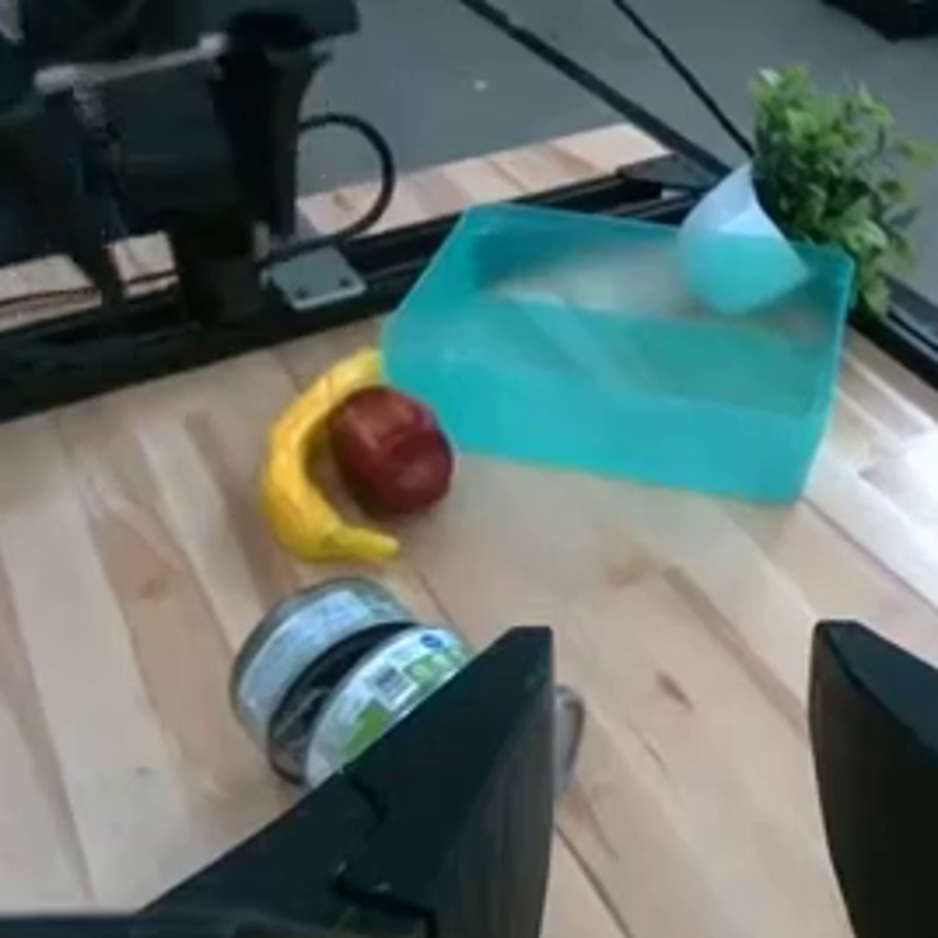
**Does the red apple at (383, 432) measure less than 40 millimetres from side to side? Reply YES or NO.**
NO

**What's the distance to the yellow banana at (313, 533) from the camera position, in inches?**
About 23.0 inches

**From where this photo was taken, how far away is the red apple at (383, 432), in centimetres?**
About 59.6 centimetres

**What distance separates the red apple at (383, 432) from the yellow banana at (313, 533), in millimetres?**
About 64 millimetres

